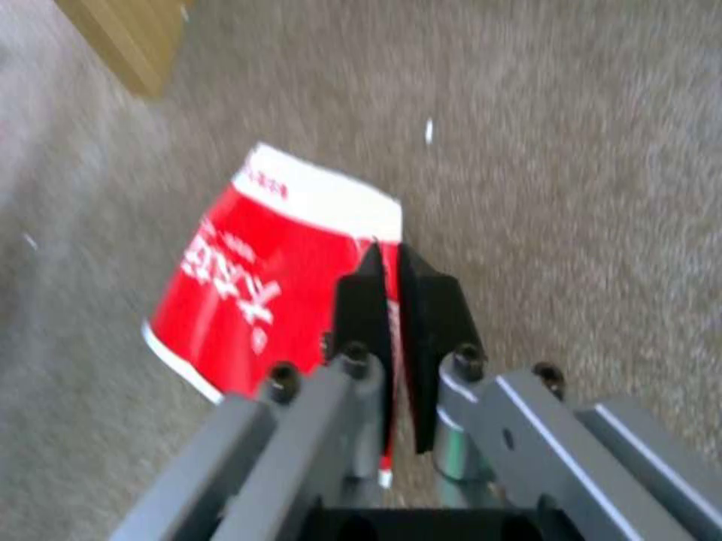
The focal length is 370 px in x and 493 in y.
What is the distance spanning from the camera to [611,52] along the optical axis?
0.776 ft

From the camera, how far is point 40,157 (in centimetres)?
28.7

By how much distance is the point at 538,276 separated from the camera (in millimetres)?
207

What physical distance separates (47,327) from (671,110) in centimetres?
41.4

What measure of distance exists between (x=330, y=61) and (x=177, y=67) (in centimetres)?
12.6

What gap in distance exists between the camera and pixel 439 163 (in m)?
0.234

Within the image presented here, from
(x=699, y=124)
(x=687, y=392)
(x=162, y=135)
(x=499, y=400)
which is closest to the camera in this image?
(x=499, y=400)

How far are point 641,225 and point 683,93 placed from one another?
0.074 m

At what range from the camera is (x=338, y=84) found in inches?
10.30

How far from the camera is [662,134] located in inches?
8.57

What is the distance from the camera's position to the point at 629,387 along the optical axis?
187 millimetres

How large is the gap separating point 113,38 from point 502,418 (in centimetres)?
30.1

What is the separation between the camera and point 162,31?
28.5 centimetres

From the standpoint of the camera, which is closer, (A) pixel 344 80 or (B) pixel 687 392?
(B) pixel 687 392

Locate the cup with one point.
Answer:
(256, 285)

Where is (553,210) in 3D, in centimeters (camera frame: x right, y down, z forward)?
(11.3, -2.7, 21.6)

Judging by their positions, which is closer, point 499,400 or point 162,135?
point 499,400

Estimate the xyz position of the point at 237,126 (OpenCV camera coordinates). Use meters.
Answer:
(-0.091, -0.078, 0.265)
